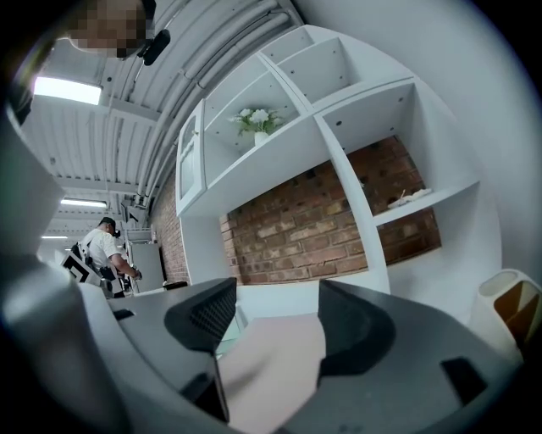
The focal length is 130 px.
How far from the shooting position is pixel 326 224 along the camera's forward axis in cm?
49.8

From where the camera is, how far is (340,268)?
460 millimetres

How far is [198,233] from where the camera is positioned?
620 mm

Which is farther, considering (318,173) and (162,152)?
(162,152)

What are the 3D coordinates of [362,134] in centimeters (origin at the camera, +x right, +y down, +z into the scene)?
(25.9, -24.5, 29.0)

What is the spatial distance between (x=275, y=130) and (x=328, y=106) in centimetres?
34.8

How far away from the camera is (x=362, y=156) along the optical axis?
1.366ft

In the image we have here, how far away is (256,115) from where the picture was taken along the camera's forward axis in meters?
0.417

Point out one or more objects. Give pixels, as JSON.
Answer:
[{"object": "beige binder", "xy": [275, 364]}, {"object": "person", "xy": [101, 247]}]

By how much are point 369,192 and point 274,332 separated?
53.4 centimetres

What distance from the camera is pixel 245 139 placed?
1.965 ft

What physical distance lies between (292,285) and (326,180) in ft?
1.498

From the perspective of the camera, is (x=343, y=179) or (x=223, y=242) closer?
(x=343, y=179)

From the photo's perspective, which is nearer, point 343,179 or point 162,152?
point 343,179

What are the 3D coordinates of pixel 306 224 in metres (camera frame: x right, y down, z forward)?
(0.142, 0.027, 0.542)

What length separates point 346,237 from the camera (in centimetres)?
45.4

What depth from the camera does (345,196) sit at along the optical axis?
0.461 m

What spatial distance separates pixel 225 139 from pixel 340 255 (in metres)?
0.753
